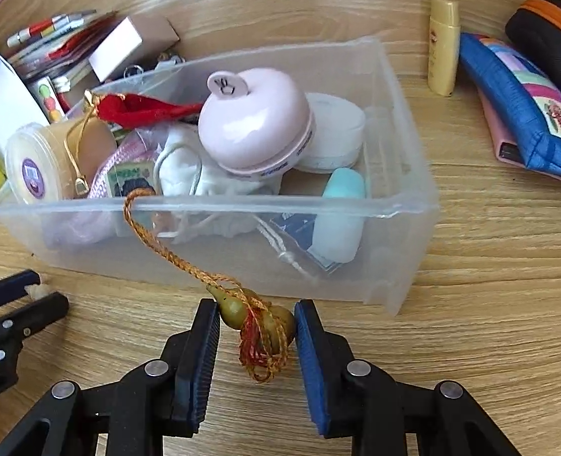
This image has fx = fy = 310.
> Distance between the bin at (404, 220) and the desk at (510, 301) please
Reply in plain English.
The direct distance between the bin at (404, 220) and the desk at (510, 301) works out to 10.8 centimeters.
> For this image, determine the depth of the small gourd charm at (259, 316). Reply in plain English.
In this image, the depth of the small gourd charm at (259, 316) is roughly 10.7 centimeters.
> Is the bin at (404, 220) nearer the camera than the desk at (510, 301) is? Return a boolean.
true
